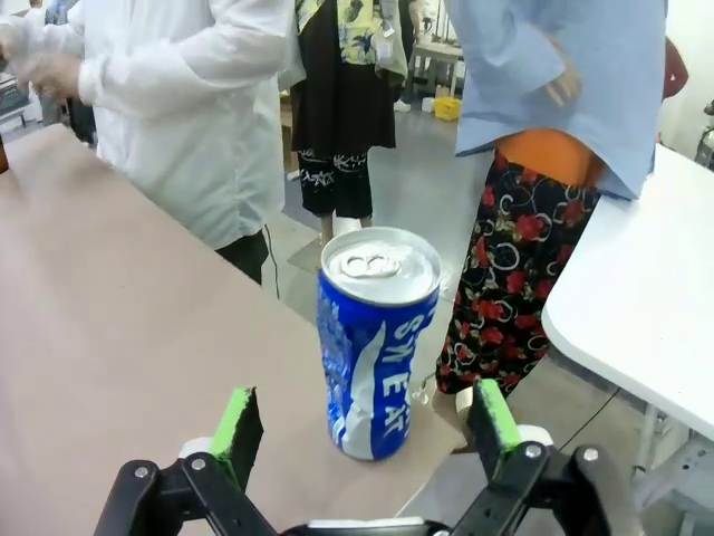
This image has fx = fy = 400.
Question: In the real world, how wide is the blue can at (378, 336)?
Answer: Just about 4.6 cm.

